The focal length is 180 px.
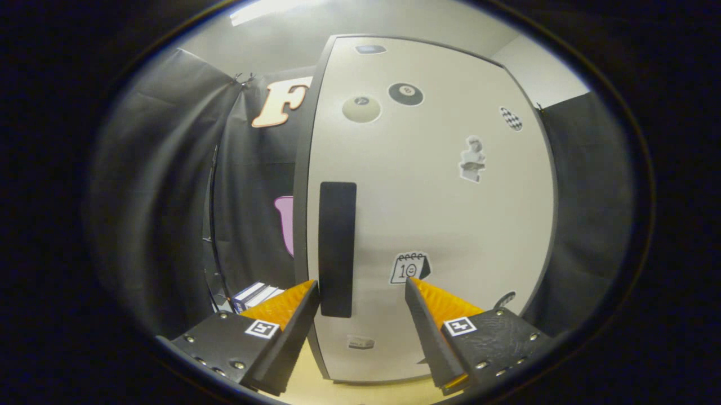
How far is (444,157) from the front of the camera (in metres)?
0.162

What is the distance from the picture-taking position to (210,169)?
0.571 meters

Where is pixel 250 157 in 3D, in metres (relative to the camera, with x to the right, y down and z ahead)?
(-0.462, -0.243, 0.621)

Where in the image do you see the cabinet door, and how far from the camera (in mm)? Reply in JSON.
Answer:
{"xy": [446, 202], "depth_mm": 160}

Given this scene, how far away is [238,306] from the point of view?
35.7cm

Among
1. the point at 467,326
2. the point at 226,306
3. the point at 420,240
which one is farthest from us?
the point at 226,306

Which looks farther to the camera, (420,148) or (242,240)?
(242,240)

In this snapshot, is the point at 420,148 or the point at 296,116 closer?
the point at 420,148

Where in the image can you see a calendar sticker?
(410, 267)

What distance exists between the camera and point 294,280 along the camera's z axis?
641mm

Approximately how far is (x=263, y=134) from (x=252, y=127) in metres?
0.090

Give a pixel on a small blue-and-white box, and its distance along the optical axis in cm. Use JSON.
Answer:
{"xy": [254, 295], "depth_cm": 41.2}

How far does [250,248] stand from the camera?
2.066ft

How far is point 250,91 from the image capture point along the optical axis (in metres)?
0.602

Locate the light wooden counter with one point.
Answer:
(360,394)

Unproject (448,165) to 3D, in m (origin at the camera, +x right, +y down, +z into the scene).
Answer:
(0.081, -0.049, 0.161)

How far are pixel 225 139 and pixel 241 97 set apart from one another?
11.48 inches

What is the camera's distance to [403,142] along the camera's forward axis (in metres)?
0.162

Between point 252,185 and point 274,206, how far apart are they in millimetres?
141

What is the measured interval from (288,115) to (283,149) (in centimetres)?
18.2

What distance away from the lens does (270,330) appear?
2.37 inches
